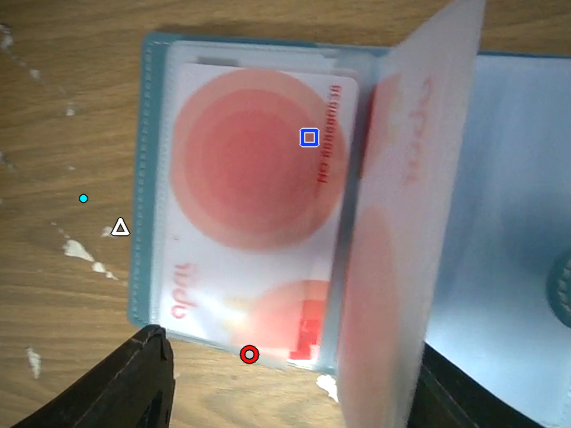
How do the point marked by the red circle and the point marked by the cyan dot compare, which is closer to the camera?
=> The point marked by the red circle.
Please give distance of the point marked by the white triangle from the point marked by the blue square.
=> Approx. 3.3 inches.
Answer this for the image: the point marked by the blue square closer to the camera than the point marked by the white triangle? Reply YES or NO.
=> YES.
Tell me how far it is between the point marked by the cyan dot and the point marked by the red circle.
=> Approx. 3.5 inches.
